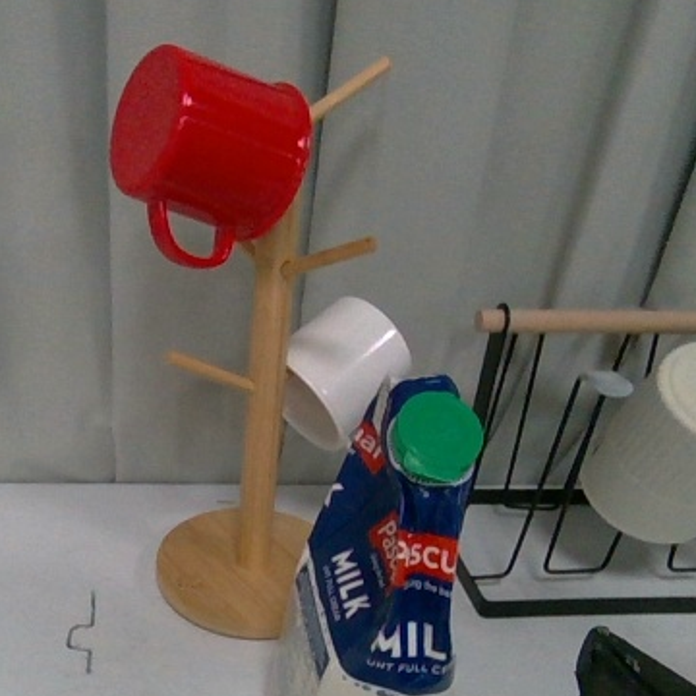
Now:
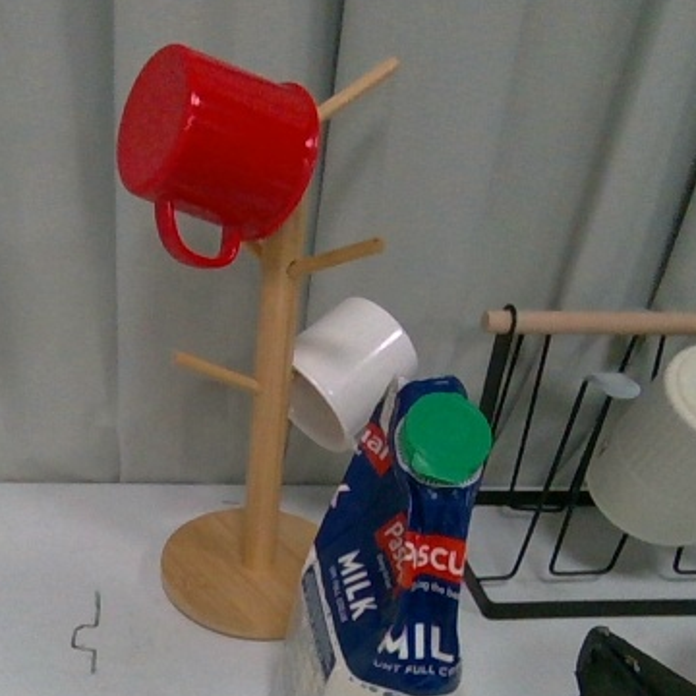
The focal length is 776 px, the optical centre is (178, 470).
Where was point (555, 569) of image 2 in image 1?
[550, 567]
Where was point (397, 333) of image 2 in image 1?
[390, 332]
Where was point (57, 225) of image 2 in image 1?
[51, 225]
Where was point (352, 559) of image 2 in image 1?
[346, 558]
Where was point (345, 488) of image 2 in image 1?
[338, 487]
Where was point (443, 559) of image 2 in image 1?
[435, 558]
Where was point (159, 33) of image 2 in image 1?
[152, 34]
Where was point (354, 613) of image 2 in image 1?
[348, 612]
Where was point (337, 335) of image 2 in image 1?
[331, 334]
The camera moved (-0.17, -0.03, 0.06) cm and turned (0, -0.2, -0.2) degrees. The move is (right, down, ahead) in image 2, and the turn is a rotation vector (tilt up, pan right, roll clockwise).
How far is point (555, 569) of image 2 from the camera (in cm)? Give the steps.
In image 1: (550, 567)
Lens distortion: small
Without the rotation = (550, 567) rotated by (0, 0.2, 0.2) degrees = (553, 568)
Shift in x = 553 − 555 = -2 px, too small to triangulate
Depth ≈ 52.1 cm
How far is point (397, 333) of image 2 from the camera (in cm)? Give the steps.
In image 1: (390, 332)
Lens distortion: small
Without the rotation = (390, 332) rotated by (0, 0.2, 0.2) degrees = (393, 333)
Shift in x = 393 − 397 = -4 px, too small to triangulate
Depth ≈ 44.9 cm
